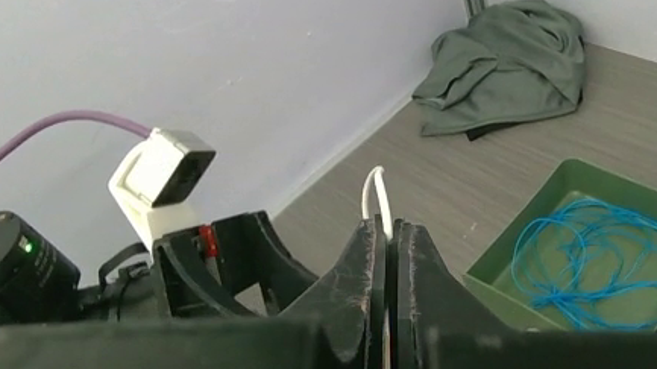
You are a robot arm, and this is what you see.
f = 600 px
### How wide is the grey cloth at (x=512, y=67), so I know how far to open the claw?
Looks like 23 cm.

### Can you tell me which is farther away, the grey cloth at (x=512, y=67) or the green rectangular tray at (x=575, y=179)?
I think the grey cloth.

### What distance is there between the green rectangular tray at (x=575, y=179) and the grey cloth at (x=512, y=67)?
Somewhere around 22 cm.

